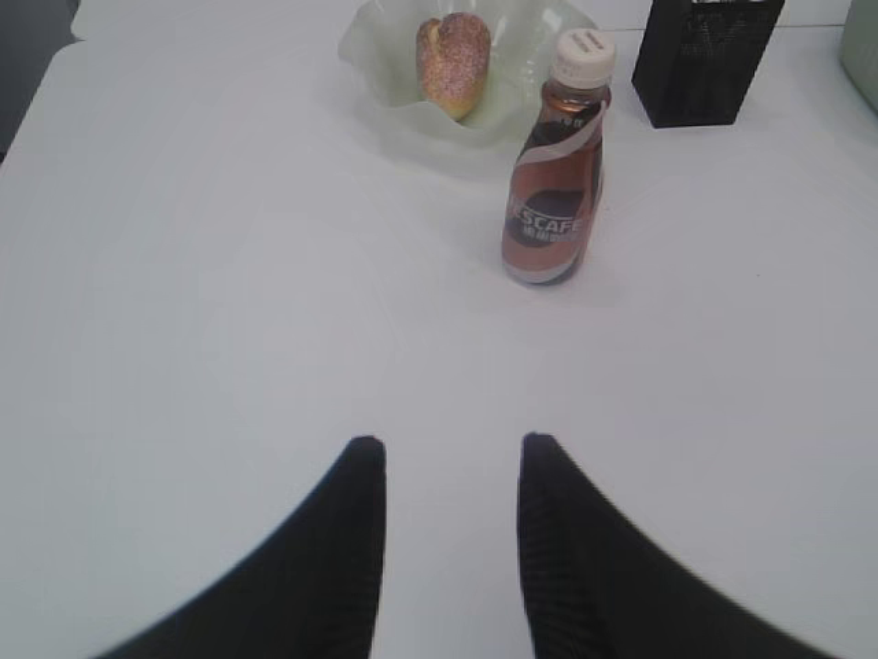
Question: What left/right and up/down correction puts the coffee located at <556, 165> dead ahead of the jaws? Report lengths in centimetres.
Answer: Right 6.3 cm, up 0.9 cm

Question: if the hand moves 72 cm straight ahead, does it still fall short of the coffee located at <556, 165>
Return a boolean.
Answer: False

